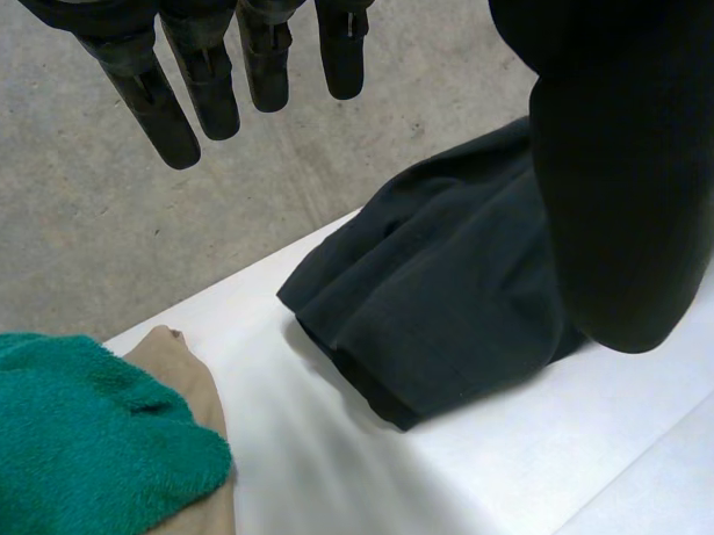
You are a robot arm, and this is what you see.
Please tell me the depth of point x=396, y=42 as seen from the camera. Approximately 67.9 cm.
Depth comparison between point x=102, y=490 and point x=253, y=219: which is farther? Point x=253, y=219.
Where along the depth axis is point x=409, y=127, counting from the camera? Approximately 72.0 cm.
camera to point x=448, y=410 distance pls Approximately 27.0 cm.
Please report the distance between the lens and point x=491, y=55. Approximately 75.2 cm.
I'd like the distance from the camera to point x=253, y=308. Approximately 51.0 cm.
